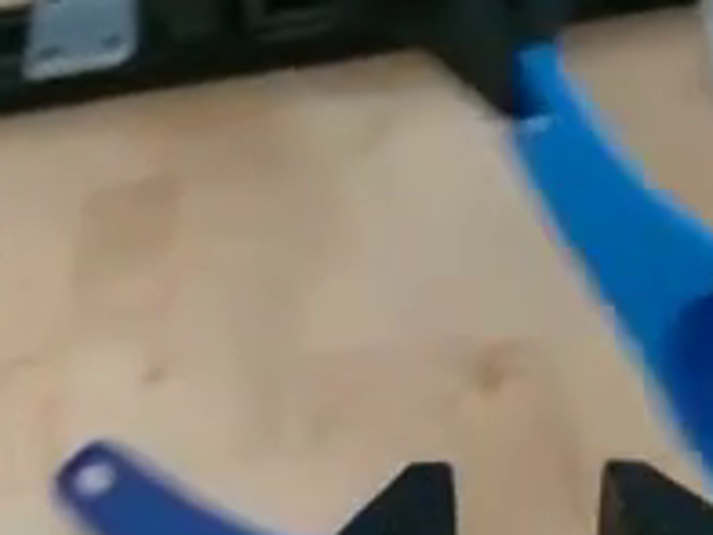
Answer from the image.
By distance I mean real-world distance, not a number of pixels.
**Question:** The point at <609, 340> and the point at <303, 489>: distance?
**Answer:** 129 millimeters

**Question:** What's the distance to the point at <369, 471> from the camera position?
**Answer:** 414 millimeters

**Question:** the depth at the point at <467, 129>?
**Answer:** 543 millimeters

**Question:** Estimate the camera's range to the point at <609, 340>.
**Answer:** 443 millimeters

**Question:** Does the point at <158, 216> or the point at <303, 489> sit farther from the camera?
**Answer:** the point at <158, 216>

